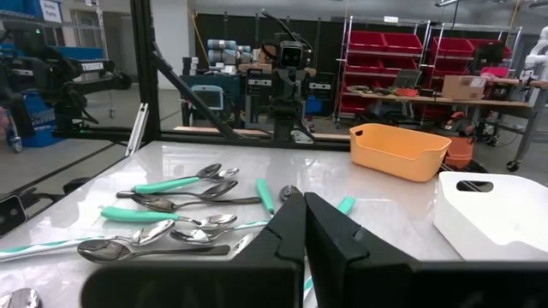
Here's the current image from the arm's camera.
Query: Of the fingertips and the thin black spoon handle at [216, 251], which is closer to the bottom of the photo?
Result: the thin black spoon handle at [216, 251]
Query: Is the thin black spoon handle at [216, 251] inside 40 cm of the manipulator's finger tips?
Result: yes
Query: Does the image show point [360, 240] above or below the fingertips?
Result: below
